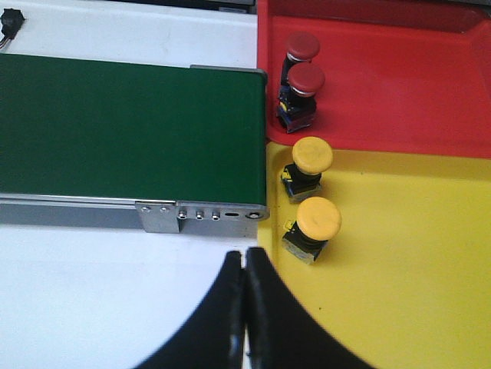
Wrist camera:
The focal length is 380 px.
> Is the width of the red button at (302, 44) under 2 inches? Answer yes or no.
yes
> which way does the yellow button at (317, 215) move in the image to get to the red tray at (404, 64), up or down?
up
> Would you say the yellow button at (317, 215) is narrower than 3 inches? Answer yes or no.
yes
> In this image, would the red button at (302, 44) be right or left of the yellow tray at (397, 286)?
left
